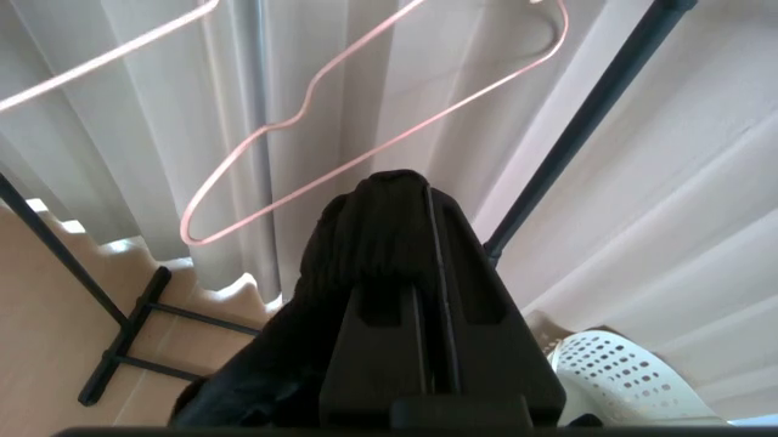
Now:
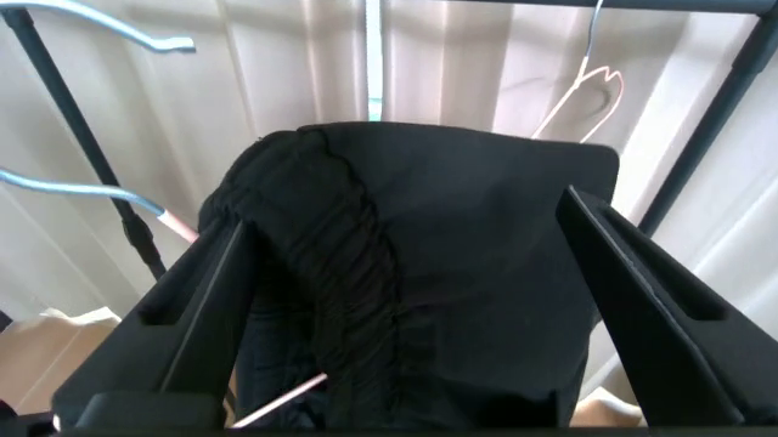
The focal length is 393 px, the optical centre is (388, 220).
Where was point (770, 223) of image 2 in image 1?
[687, 216]
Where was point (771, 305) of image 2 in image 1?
[667, 296]
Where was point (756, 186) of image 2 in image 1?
[684, 172]
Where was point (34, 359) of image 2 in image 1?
out of view
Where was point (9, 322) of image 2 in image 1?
out of view
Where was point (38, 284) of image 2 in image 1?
out of view
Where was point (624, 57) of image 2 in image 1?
out of view
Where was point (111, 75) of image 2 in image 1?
out of view
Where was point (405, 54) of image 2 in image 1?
out of view
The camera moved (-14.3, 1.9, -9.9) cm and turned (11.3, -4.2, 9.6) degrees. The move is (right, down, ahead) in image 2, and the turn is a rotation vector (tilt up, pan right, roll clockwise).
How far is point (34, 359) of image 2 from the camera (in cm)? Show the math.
In image 1: out of view, so can't triangulate
Depth by eye ≈ 117.7 cm
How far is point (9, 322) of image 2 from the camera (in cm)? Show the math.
In image 1: out of view, so can't triangulate
Depth by eye ≈ 123.1 cm
